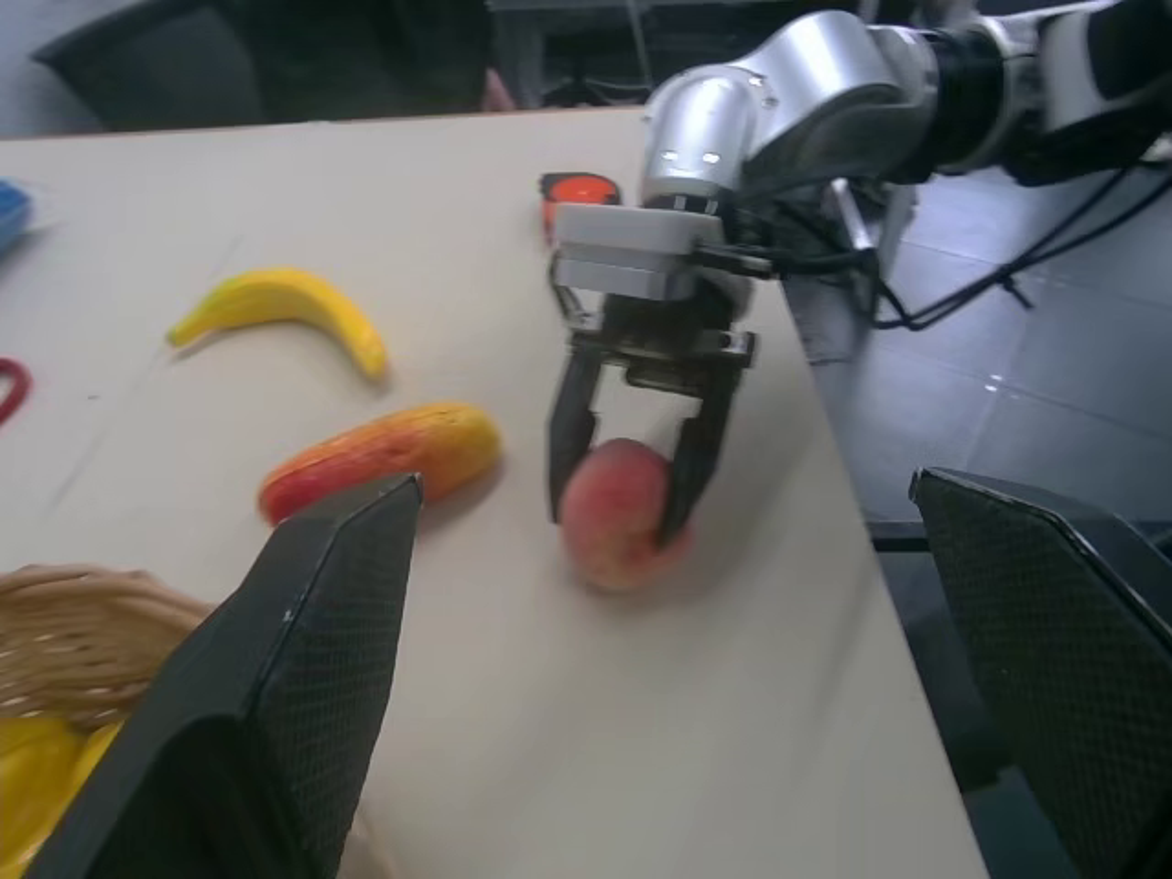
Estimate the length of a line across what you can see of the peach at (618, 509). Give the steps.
Physical size ≈ 5.8 cm
Edge pixels: (598, 449), (643, 585)
Apparent size = √((643 − 598)² + (585 − 449)²) = 143 px
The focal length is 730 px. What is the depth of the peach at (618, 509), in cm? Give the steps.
Depth = focal length × physical size / apparent size = 730 × 5.8 / 143 = 29.6 cm
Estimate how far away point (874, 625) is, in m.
0.29
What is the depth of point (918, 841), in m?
0.23
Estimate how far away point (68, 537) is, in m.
0.36
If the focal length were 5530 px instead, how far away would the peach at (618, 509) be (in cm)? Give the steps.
Depth = focal length × physical size / apparent size = 5530 × 5.8 / 143 = 224.3 cm
